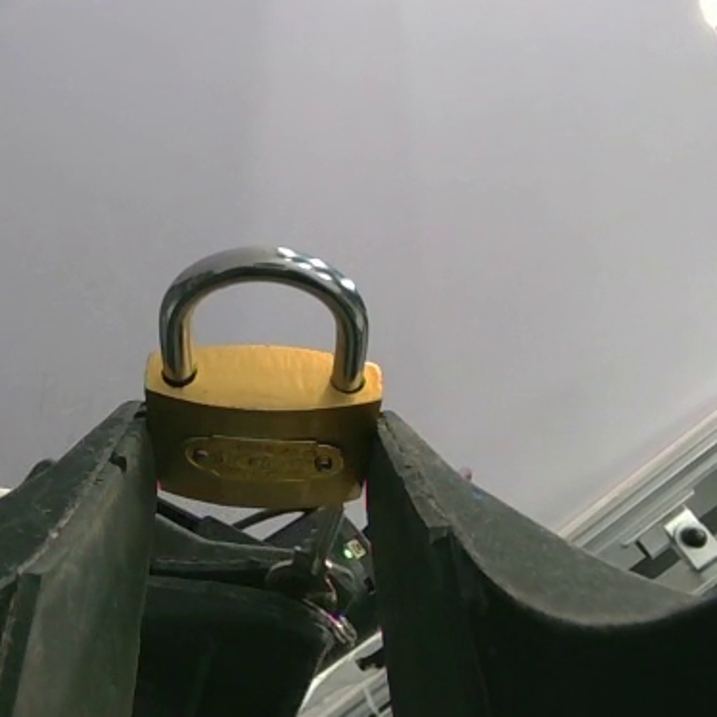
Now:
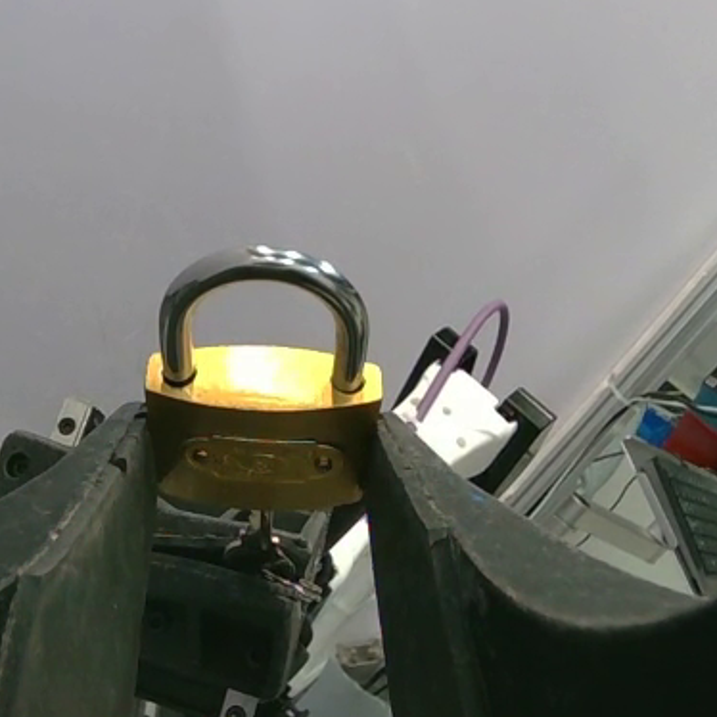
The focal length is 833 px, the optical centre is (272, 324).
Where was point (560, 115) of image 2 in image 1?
[529, 316]
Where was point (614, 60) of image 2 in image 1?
[585, 281]
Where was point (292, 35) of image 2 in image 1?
[315, 173]
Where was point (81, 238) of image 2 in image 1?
[53, 300]
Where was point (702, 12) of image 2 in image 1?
[666, 263]
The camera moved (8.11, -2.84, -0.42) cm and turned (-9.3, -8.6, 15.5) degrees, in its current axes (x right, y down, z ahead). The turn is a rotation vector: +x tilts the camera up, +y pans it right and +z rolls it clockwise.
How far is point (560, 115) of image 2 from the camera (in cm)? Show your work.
Match in image 1: (529, 316)
Lens distortion: small
With the camera's turn undone = (529, 316) rotated by (9.3, 8.6, -15.5) degrees = (648, 83)
Disparity in x = 648 - 560 = 88 px
Pixels from centre = 648 - 272 = 376 px
Depth = (focal length * move right - pixels from centre * move ahead) / disparity = (833 * 8.11 - 376 * (-0.42)) / 88 = (6755.63 - (-157.92)) / 88 = 6913.55 / 88 = 78.6 cm
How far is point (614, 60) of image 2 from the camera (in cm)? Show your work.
Match in image 1: (585, 281)
Lens distortion: small
With the camera's turn undone = (585, 281) rotated by (9.3, 8.6, -15.5) degrees = (704, 27)
Disparity in x = 704 - 614 = 90 px
Pixels from centre = 704 - 272 = 432 px
Depth = (focal length * move right - pixels from centre * move ahead) / disparity = (833 * 8.11 - 432 * (-0.42)) / 90 = (6755.63 - (-181.44)) / 90 = 6937.07 / 90 = 77.1 cm
